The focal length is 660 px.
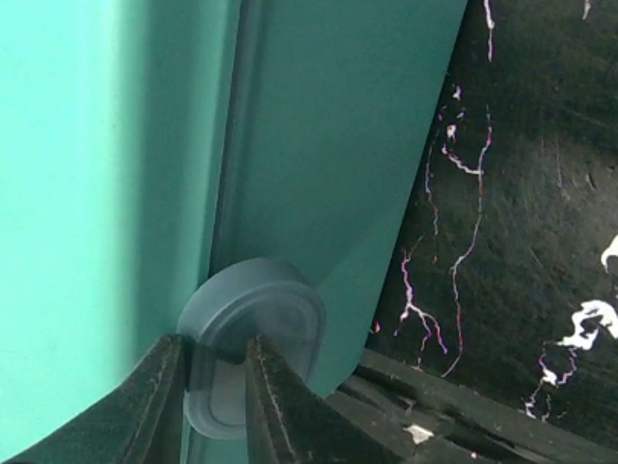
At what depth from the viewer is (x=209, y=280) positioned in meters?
0.15

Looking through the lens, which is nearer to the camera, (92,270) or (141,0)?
(141,0)

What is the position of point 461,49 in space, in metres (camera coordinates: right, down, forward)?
(0.050, -0.061, 0.232)

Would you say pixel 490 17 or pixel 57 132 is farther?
pixel 490 17

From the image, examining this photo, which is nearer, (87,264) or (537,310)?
(87,264)

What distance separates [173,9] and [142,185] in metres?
0.03

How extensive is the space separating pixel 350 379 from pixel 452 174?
0.12 metres

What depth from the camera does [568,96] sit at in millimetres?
219

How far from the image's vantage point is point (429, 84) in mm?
216

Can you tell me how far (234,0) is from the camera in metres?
0.12

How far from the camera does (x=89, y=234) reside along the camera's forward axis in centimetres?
12.7

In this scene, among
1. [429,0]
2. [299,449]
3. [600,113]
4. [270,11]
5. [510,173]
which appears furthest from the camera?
[510,173]

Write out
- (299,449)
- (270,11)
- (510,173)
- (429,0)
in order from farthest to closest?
(510,173), (429,0), (270,11), (299,449)

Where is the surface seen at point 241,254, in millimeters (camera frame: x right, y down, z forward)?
(-17, 5, 159)

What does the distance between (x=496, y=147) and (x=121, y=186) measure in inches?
6.00

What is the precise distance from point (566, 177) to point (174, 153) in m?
0.15

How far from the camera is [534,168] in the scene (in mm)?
232

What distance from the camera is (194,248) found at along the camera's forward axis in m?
0.14

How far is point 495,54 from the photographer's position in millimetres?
227

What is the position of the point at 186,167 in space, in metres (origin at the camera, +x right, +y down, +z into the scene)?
(-0.024, -0.013, 0.130)

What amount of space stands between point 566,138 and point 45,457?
194mm

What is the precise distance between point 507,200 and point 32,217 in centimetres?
16.4

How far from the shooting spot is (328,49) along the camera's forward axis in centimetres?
15.5
